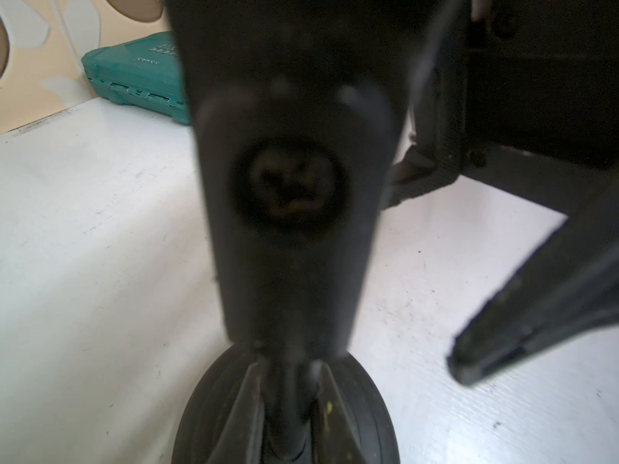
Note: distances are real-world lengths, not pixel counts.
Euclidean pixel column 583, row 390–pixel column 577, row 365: 0.016 m
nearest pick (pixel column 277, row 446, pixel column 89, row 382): Pixel column 277, row 446
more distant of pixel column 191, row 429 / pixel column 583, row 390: Pixel column 583, row 390
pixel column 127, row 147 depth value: 0.303 m
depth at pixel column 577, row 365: 0.184 m
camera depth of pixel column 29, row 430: 0.126 m
